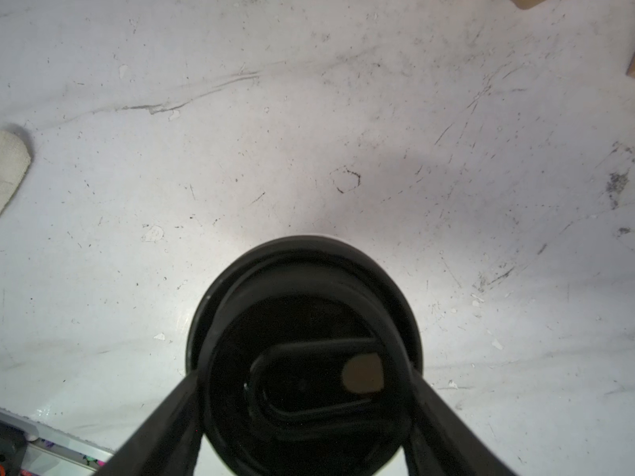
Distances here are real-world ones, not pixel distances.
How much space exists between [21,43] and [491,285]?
1.419 feet

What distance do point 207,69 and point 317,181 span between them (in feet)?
0.41

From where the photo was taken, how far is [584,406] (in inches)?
9.28

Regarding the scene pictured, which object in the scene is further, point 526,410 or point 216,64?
point 526,410

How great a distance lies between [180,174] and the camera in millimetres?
213

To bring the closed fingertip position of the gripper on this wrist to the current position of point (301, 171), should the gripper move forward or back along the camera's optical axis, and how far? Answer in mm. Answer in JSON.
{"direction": "forward", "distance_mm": 122}

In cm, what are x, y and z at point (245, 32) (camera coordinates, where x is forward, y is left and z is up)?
(21.0, 5.9, 15.7)

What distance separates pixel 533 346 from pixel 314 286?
237 millimetres

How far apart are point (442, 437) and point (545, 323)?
0.734 feet

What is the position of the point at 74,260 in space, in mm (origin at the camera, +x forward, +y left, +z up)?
(211, 205, -18)

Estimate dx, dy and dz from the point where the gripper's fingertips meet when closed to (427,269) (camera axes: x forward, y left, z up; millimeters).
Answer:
(130, -96, 24)

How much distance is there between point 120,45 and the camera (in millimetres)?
206

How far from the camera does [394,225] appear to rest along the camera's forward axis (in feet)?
0.73

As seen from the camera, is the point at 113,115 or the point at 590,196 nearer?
the point at 113,115

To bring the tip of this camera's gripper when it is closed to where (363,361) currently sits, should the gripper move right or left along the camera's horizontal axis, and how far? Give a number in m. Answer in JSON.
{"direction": "right", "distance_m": 0.023}

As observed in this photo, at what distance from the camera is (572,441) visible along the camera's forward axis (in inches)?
9.30

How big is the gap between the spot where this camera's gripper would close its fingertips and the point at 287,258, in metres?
0.04

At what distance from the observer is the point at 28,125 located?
0.20 meters

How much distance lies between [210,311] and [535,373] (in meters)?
0.27

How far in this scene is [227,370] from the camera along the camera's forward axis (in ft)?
0.29

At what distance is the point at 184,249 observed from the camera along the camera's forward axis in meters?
0.21

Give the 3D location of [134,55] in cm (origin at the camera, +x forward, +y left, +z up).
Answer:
(20.7, 15.2, 14.1)

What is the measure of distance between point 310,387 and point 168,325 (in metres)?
0.18

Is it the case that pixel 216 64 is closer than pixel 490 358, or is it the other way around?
pixel 216 64

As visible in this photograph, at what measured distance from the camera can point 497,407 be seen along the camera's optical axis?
0.23 metres
